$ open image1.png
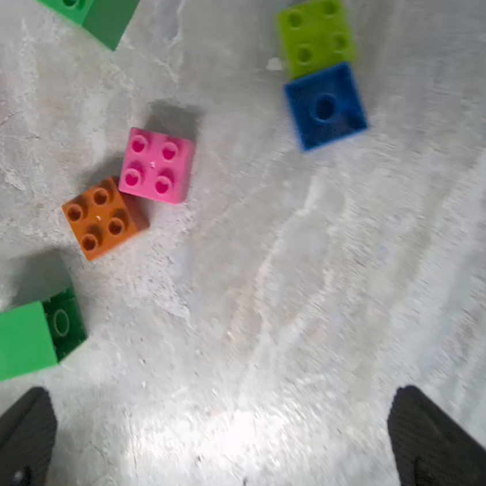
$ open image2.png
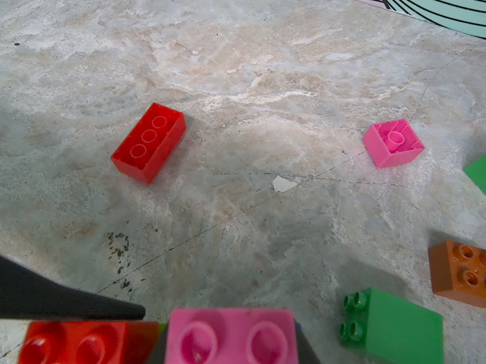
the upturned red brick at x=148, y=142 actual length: 0.066 meters
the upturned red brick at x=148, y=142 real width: 0.037 meters
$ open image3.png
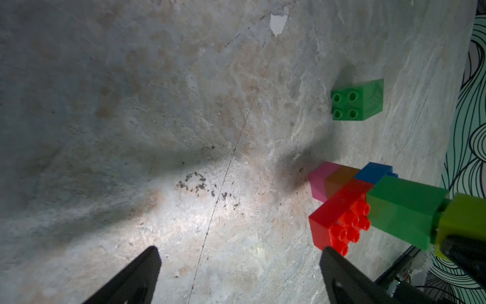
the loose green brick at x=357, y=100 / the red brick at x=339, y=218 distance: 0.111 meters
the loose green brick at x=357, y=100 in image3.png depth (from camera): 0.169 meters
